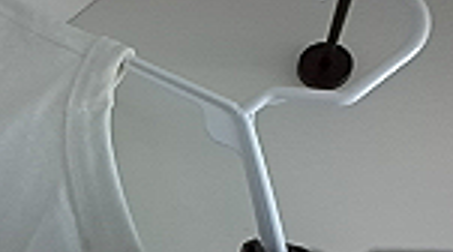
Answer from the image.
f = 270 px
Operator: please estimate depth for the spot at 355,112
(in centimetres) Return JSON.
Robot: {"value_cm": 24.3}
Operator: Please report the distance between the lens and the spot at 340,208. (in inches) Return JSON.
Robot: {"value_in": 8.9}
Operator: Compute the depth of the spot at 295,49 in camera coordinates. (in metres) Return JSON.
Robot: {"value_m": 0.262}
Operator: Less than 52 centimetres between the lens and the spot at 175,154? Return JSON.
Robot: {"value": true}
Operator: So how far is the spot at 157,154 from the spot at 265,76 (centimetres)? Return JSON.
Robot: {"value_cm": 12.4}
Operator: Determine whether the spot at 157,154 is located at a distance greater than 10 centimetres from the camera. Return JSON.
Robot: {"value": true}
